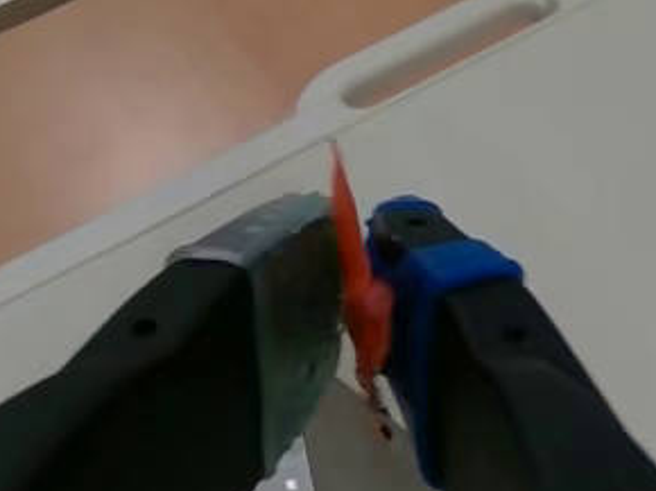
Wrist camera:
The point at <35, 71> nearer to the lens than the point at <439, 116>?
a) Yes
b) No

b) No

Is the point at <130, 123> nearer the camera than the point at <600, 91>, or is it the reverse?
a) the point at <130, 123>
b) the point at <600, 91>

b) the point at <600, 91>

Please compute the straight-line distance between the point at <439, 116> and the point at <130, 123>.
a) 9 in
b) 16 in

b) 16 in

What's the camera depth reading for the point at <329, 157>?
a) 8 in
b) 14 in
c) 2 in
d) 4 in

b) 14 in

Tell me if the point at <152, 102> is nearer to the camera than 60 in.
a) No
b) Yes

b) Yes

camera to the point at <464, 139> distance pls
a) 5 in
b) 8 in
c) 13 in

c) 13 in

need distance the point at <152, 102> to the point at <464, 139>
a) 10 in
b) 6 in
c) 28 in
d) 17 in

d) 17 in

